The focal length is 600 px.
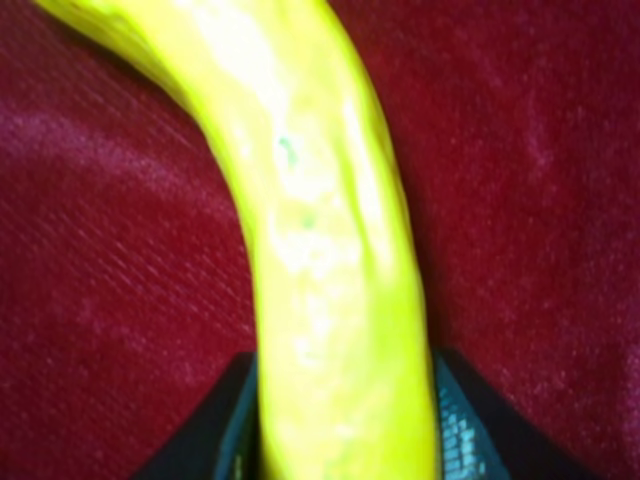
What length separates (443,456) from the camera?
0.097m

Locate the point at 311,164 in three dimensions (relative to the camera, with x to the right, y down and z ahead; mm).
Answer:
(-1, -13, 99)

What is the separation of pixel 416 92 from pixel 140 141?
2.54 inches

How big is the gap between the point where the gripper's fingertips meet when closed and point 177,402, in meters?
0.045

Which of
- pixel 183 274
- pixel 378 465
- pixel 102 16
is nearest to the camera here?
pixel 378 465

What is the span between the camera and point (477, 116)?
13.3 centimetres

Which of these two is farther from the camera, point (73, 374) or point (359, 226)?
point (73, 374)

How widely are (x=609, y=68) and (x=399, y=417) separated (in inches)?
3.51

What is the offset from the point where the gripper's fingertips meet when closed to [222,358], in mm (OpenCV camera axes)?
(-27, -4, 21)

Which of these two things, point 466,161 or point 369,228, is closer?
point 369,228

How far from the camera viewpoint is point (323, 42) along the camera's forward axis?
0.340 ft

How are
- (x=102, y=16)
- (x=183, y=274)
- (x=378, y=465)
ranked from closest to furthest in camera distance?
(x=378, y=465) → (x=102, y=16) → (x=183, y=274)

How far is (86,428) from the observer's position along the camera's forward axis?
10.0 centimetres

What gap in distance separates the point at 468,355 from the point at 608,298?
3.2 centimetres

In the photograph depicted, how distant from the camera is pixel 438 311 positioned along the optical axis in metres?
0.135

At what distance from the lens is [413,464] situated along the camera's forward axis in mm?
93

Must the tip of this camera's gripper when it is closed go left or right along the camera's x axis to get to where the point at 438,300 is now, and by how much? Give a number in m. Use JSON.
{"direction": "right", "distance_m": 0.022}

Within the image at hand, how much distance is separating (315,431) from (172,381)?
6.0cm

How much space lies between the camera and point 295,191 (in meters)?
0.099

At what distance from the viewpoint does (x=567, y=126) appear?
0.131 m

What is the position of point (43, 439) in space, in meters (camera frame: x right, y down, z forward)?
(-0.040, 0.028, 0.088)

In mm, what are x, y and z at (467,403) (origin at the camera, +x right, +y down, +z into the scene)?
(21, 23, 87)

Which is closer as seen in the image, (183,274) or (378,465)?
(378,465)

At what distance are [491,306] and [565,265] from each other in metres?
0.018

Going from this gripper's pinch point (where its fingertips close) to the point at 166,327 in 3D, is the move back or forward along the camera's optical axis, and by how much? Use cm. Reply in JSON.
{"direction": "forward", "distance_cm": 2.3}

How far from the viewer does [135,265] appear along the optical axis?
14.3cm

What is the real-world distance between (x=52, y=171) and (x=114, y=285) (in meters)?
0.031
